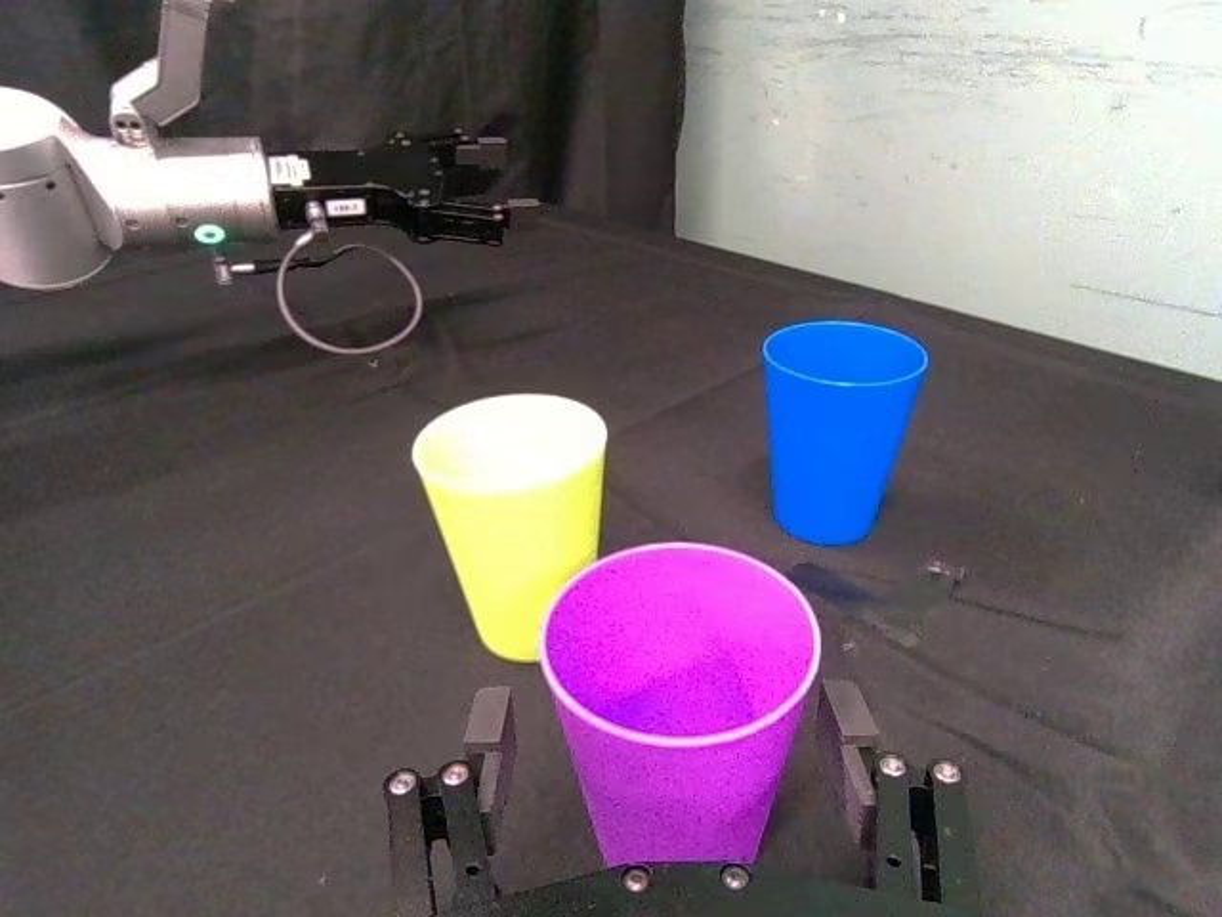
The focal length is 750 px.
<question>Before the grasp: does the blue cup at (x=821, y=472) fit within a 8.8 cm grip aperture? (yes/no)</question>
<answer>yes</answer>
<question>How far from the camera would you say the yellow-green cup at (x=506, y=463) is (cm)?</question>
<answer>27.9</answer>
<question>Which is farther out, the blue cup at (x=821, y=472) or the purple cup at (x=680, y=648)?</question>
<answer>blue cup</answer>
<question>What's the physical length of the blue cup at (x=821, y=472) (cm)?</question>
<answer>9.6</answer>
